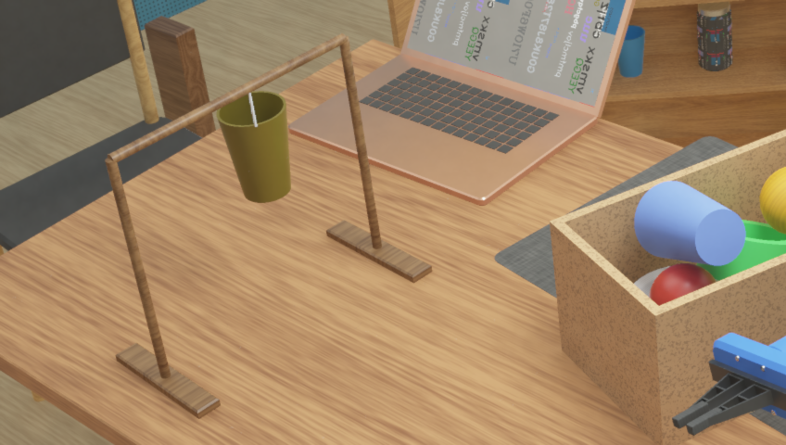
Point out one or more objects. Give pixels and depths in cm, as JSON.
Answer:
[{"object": "laptop", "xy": [480, 92], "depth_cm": 237.4}]

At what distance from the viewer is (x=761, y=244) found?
1780 mm

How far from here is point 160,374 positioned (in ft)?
6.33

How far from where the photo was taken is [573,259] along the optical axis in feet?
5.85

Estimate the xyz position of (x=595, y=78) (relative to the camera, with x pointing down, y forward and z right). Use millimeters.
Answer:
(-189, 2286, 266)

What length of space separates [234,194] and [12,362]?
1.290 ft

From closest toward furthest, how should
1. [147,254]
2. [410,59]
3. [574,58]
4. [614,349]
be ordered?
[614,349], [147,254], [574,58], [410,59]

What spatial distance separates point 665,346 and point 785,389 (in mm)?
245

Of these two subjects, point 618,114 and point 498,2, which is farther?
point 618,114

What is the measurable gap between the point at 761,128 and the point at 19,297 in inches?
87.00

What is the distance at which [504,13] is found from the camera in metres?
2.39

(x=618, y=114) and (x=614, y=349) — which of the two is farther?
(x=618, y=114)

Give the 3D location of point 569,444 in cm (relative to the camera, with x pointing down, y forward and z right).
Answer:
(22.6, 177.0, 18.0)

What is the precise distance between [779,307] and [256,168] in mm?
592

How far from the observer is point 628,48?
145.69 inches

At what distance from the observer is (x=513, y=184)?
219.0cm

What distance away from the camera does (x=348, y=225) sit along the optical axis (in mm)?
2139

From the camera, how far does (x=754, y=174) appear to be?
1.89 meters
